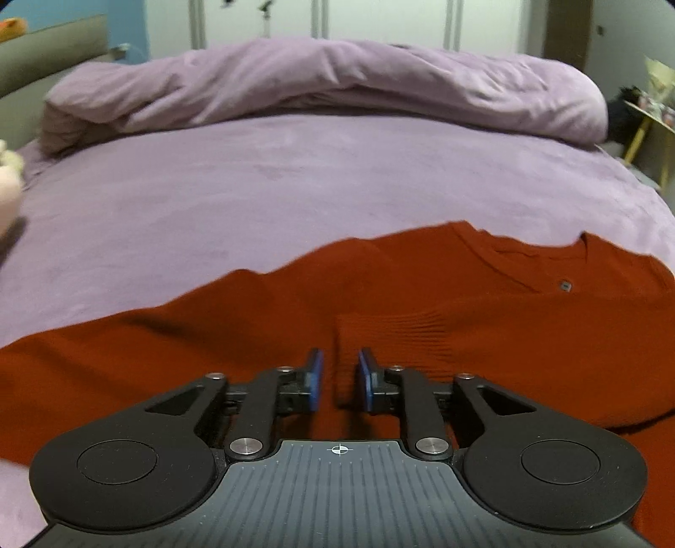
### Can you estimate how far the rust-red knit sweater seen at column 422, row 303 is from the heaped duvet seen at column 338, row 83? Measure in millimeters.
Roughly 542 mm.

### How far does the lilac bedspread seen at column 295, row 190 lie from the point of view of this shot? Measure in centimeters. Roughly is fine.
Roughly 35 cm.

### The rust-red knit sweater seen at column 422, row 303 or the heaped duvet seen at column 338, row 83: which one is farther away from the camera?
The heaped duvet.

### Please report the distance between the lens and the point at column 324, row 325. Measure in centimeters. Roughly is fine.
Roughly 20 cm.

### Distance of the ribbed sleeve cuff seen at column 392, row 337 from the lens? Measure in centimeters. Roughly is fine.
Roughly 18 cm.

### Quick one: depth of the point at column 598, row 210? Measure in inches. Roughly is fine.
Roughly 14 in.

